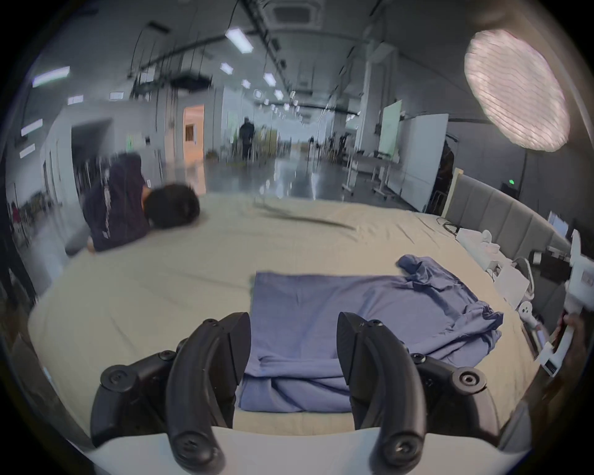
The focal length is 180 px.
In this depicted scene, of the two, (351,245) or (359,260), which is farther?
(351,245)

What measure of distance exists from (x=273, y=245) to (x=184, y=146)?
776.1 cm

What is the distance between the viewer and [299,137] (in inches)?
233.89

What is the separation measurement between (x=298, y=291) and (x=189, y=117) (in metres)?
8.059

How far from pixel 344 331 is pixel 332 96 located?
775.0cm

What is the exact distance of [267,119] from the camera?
5808 mm

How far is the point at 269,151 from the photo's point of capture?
5.875 meters

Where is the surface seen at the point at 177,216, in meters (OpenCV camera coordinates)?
(-0.455, -0.083, 0.568)

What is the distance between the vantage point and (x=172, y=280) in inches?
13.84

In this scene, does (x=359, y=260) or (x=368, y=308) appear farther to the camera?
(x=359, y=260)

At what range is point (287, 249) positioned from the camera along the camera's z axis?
0.517m

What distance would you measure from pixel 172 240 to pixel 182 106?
26.040ft

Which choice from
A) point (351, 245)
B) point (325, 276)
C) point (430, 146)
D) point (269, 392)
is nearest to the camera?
point (269, 392)

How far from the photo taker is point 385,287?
1.322ft

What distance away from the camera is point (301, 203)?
87.4 cm

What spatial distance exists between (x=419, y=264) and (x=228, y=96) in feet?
25.578

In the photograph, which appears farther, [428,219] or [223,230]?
[428,219]

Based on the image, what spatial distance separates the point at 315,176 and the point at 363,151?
1572 millimetres

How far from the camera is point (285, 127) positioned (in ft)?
18.982

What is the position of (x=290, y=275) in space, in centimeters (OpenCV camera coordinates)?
(-1.6, 8.9, 42.1)

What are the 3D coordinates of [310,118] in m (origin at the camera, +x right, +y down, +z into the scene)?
(0.521, -4.558, 5.702)

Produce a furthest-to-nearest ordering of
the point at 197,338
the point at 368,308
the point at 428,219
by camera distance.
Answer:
the point at 428,219
the point at 368,308
the point at 197,338

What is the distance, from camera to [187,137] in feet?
17.954
